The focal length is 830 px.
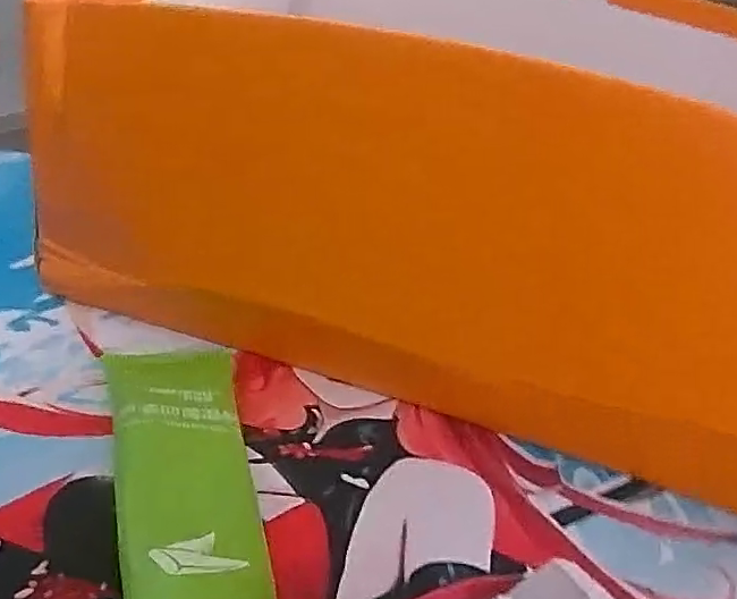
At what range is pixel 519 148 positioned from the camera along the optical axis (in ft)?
0.612

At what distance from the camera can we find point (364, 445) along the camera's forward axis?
22.6cm

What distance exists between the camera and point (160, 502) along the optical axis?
15.9 cm

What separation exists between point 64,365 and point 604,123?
0.552 feet

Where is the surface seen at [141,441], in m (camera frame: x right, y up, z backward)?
(-0.051, -0.032, -0.185)

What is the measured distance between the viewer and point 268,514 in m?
0.201

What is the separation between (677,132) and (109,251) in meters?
0.165

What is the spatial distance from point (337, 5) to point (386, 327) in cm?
22.0

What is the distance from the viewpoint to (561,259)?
0.195 m

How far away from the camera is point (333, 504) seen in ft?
0.676

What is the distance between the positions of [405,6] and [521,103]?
0.214 meters

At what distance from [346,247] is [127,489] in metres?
0.084

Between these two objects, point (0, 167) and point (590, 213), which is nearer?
point (590, 213)

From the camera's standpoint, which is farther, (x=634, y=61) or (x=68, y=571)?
(x=634, y=61)

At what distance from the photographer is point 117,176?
0.765 ft

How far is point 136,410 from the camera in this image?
0.654ft

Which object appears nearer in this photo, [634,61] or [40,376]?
[40,376]

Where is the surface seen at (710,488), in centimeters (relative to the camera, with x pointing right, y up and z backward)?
(9.4, -4.7, -21.2)

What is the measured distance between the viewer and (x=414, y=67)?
0.613ft

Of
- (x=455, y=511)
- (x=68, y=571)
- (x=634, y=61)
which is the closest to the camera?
(x=68, y=571)

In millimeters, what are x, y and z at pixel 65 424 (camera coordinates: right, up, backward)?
(-83, -34, -220)

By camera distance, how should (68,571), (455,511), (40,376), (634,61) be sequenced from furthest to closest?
(634,61), (40,376), (455,511), (68,571)

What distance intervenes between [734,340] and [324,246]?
10.5 cm
